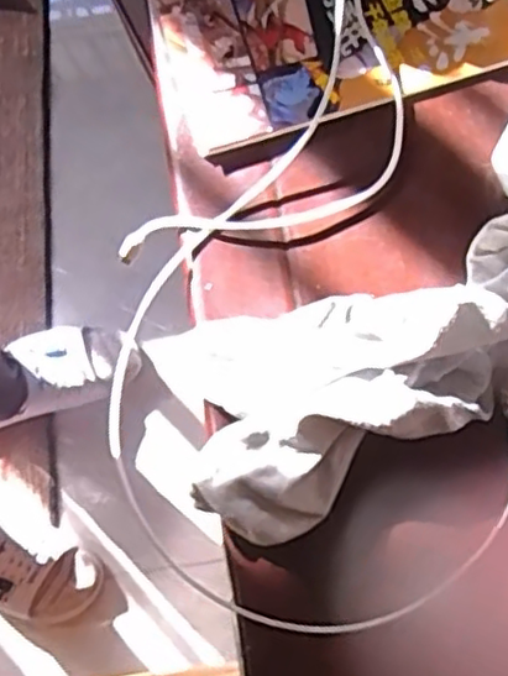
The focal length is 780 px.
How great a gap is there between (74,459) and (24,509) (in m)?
0.114

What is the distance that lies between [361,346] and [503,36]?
0.837 feet

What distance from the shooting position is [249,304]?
0.484 metres

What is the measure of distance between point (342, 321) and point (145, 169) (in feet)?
2.345

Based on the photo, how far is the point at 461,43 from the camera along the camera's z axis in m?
0.496

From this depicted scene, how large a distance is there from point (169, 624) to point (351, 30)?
29.71 inches

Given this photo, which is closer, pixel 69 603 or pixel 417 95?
pixel 417 95

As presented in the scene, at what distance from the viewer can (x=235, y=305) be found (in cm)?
48.6

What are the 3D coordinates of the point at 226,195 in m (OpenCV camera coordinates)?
(-0.016, -0.094, 0.506)

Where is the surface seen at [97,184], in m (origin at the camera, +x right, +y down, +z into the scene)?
(-0.221, -0.225, 1.143)

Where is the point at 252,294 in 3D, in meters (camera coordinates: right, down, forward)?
(0.001, -0.028, 0.487)

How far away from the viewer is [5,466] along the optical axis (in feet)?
3.520

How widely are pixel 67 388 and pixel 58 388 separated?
11 millimetres

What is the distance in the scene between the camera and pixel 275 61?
51.2 centimetres

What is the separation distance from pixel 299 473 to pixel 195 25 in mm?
305

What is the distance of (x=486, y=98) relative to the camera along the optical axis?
1.605 feet

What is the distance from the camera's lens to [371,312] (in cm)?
45.4

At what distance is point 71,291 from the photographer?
1128 mm

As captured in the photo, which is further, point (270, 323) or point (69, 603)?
point (69, 603)

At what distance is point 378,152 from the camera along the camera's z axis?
1.620 ft
